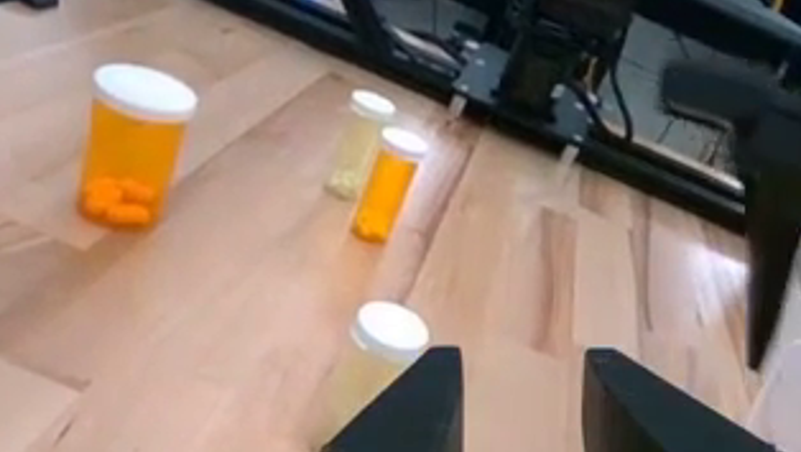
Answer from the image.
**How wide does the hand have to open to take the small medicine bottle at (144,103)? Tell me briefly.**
About 39 millimetres, judging by the image.

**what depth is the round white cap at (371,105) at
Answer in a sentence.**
The depth is 490 millimetres.

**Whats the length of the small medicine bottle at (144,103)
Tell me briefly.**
77 millimetres, roughly.

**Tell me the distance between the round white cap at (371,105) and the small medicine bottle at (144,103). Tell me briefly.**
Around 152 millimetres, point to point.

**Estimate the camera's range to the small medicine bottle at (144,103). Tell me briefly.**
Roughly 370 millimetres.

